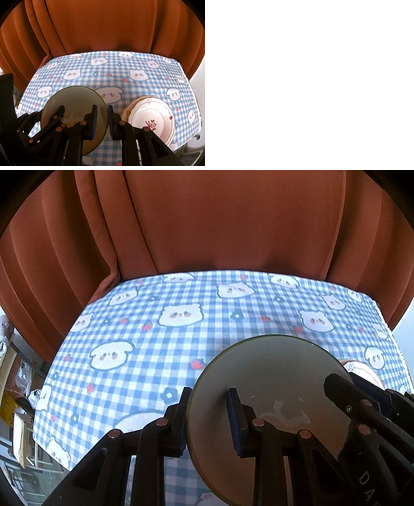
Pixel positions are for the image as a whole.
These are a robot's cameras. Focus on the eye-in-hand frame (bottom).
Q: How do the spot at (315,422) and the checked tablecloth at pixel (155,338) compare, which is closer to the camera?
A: The spot at (315,422) is the nearer one.
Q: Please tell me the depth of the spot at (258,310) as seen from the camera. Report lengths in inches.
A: The depth is 13.9 in.
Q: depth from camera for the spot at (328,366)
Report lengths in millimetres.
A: That's 100 mm.
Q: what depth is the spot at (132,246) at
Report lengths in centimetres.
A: Close to 36.4 cm.
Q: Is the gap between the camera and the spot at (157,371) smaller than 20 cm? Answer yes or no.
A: no
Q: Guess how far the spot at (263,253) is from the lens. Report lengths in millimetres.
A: Approximately 404 mm.
